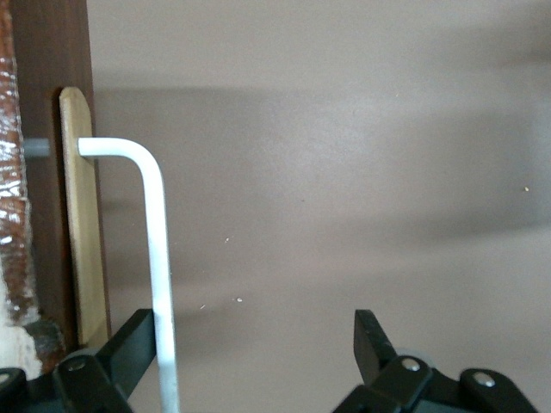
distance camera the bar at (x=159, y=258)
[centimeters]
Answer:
~13.0 cm
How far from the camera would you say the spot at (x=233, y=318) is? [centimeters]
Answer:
~29.5 cm
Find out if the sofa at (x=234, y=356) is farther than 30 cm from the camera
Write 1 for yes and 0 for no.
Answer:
I can't see the sofa here.
